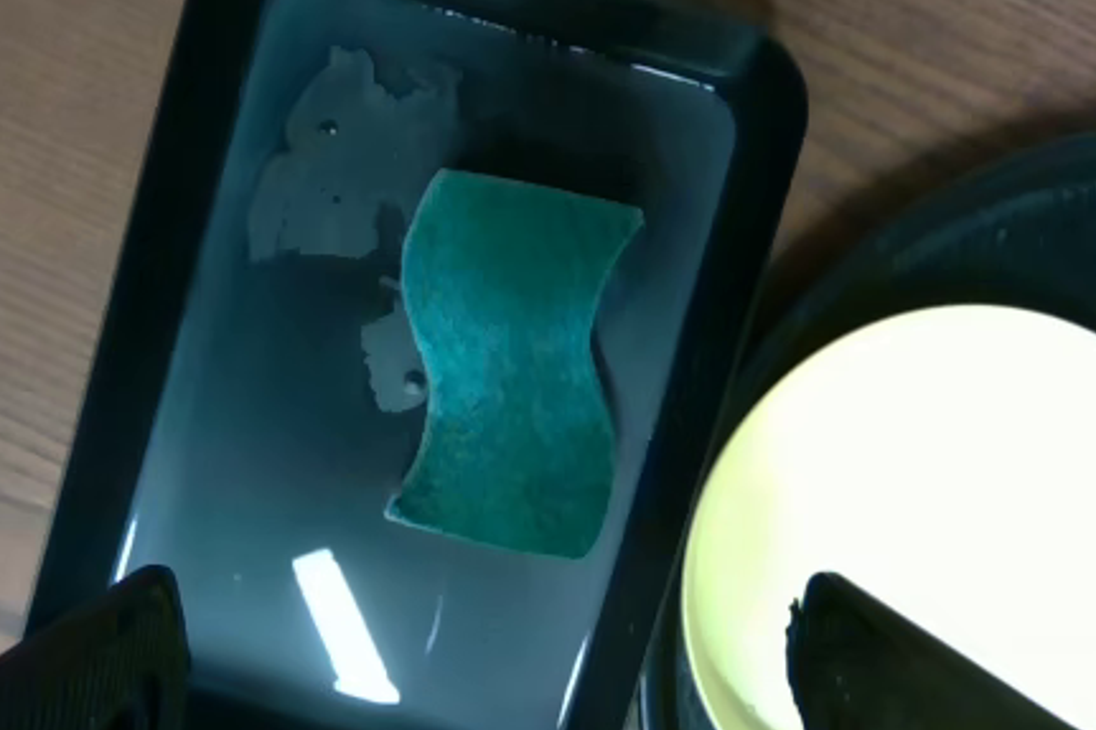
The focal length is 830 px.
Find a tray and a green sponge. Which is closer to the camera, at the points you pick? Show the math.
Tray: at (537, 77), depth ≈ 28.0 cm
Green sponge: at (514, 245), depth ≈ 25.3 cm
Depths: 25.3 < 28.0
Answer: green sponge
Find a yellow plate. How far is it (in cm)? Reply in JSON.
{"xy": [972, 461], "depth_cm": 28.5}
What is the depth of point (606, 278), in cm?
26.0
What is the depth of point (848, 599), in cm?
8.5
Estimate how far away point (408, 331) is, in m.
0.284
